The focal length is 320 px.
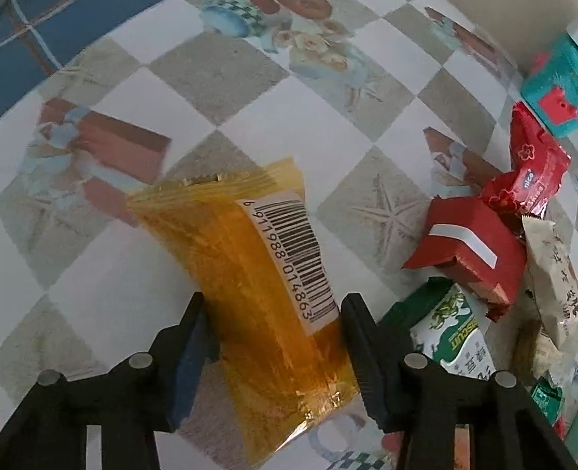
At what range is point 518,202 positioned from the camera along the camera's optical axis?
160 mm

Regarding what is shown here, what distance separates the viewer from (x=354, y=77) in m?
0.189

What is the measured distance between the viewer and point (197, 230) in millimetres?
100

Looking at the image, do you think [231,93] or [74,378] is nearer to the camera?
[74,378]

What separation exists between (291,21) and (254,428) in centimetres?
24.4

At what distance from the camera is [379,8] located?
0.726 feet

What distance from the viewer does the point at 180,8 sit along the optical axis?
0.577 feet

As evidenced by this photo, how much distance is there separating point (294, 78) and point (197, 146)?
7.5cm

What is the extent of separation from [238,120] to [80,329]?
0.134 meters

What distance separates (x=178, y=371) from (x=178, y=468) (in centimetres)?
9.0

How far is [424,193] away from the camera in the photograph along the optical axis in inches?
7.01

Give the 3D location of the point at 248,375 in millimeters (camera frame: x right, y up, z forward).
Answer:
(-14, -51, 107)

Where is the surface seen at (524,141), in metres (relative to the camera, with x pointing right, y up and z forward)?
(0.149, 0.056, 0.153)

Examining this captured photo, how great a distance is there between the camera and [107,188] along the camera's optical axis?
5.45 inches

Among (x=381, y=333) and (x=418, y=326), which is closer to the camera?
(x=381, y=333)

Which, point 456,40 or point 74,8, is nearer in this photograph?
point 74,8

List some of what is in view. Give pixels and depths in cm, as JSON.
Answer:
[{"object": "orange packet", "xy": [254, 277], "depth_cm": 9.6}]

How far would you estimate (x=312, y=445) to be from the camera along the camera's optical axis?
13.1cm
